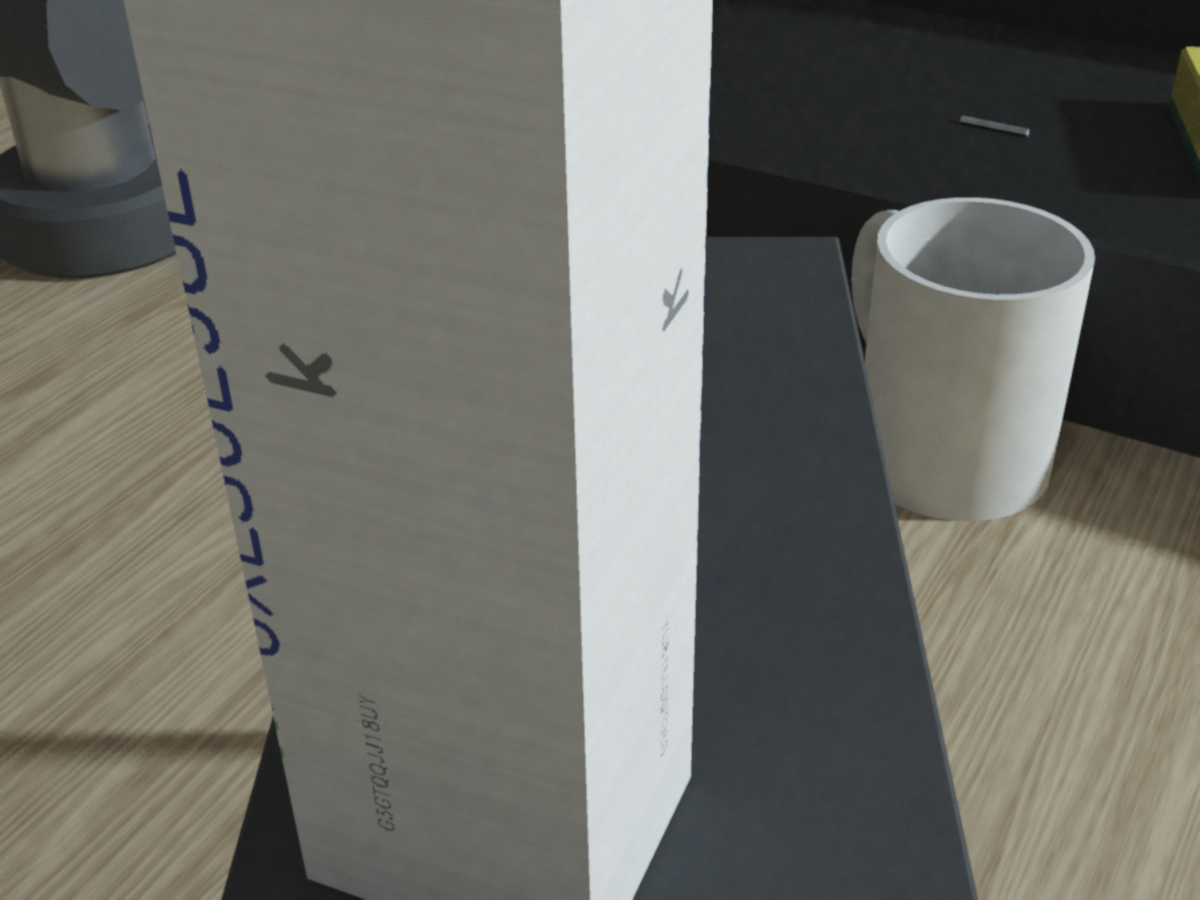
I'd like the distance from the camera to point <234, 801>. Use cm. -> 42.8 cm
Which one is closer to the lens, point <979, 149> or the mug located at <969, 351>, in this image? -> the mug located at <969, 351>
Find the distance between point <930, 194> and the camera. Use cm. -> 72.5 cm
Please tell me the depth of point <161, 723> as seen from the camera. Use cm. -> 45.4 cm
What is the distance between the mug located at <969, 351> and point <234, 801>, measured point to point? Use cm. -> 26.9 cm
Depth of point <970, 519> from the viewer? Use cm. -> 52.5 cm
